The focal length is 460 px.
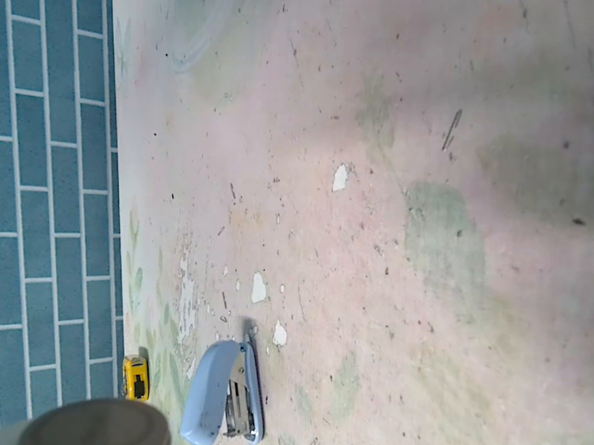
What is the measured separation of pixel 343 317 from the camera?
0.201 meters

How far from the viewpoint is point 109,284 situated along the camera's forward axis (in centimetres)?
74.0

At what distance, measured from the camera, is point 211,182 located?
350mm

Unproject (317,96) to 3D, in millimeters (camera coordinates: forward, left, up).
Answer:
(225, -10, 53)

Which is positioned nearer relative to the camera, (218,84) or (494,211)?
(494,211)

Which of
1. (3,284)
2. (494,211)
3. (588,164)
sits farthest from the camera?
(3,284)

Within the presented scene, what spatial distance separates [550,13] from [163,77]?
1.293 ft

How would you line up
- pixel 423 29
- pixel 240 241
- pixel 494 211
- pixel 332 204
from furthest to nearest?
pixel 240 241 → pixel 332 204 → pixel 423 29 → pixel 494 211

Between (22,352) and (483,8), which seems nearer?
(483,8)

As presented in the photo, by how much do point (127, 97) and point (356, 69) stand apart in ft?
1.621

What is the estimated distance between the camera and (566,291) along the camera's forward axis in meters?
0.117

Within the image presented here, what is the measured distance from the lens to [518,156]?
0.132 m

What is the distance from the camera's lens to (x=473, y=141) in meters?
0.146

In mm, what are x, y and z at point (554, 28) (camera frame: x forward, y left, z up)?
(126, -67, 46)

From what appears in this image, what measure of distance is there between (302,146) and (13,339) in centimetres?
64.1

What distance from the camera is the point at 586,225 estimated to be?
114 mm

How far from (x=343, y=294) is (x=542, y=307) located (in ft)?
0.302

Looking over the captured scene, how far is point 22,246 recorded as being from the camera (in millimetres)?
684

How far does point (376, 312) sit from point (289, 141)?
0.104 metres

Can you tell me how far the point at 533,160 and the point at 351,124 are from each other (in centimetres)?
8.6

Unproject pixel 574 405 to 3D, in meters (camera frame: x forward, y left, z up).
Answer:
(0.113, -0.072, -0.045)

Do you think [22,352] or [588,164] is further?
[22,352]

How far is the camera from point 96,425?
0.078 m
